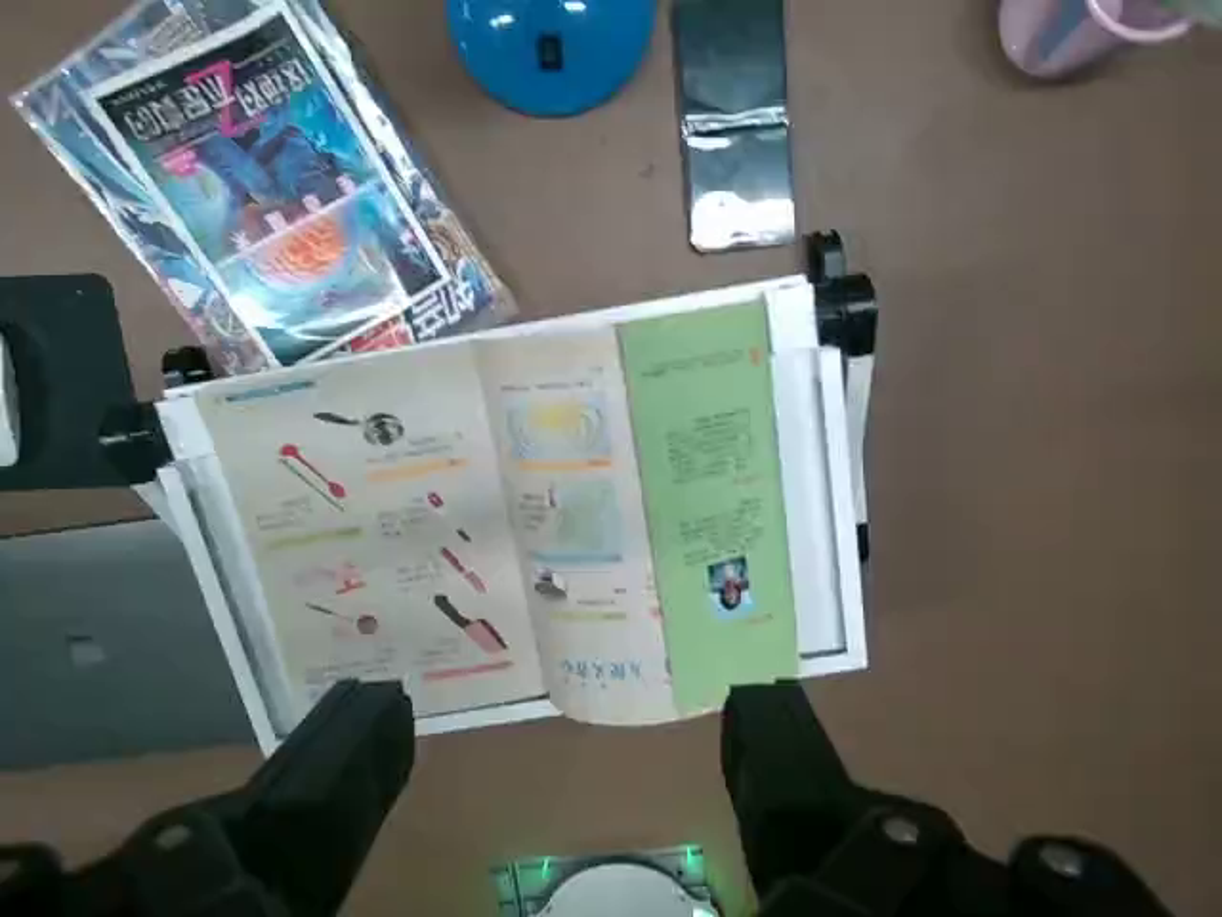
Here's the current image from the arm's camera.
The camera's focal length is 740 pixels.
How far back from the lens is the book at (499,516)? 456 millimetres
What is the length of the book at (499,516) at its widest or tallest, whichever is longer? 332 millimetres
